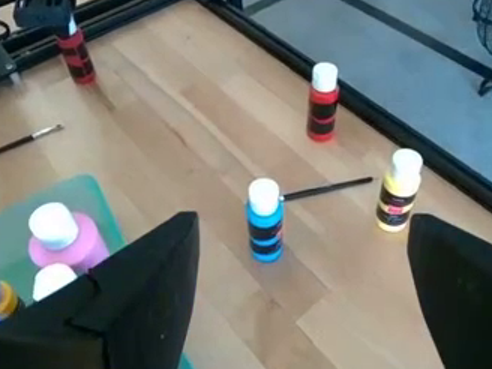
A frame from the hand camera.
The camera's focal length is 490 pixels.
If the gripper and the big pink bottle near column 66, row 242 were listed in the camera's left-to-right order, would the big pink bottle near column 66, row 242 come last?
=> no
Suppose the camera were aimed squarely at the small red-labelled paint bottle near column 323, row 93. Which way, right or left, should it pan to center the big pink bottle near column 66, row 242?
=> left
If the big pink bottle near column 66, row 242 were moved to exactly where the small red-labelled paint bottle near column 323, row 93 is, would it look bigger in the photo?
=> no
